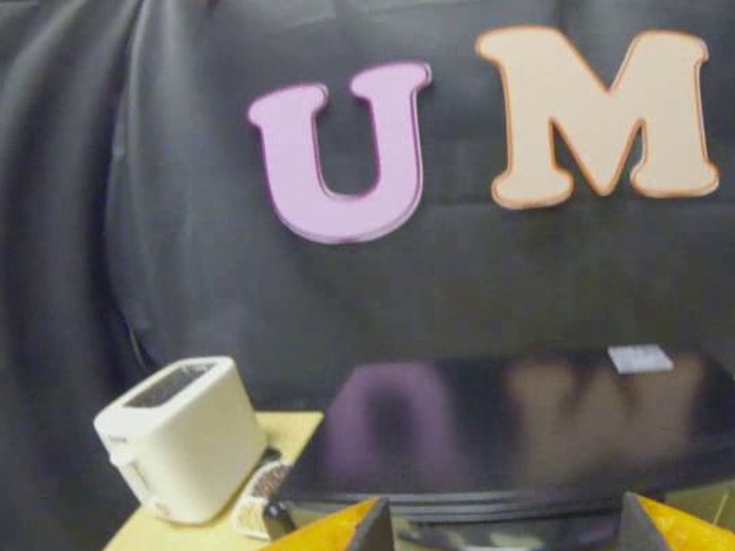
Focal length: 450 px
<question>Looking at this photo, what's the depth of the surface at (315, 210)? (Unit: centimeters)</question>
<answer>The surface at (315, 210) sits about 68.2 centimeters away.</answer>
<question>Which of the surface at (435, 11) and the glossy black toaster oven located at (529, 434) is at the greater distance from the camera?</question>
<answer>It would be the surface at (435, 11).</answer>
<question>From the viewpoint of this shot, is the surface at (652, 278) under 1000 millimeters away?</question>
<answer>yes</answer>
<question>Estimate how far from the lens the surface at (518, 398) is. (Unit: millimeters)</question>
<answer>296 millimeters from the camera.</answer>
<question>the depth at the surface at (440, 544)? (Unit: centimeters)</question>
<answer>17.5 centimeters.</answer>
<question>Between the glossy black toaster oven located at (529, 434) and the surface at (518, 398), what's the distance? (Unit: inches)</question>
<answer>Roughly 2.2 inches in a straight line.</answer>
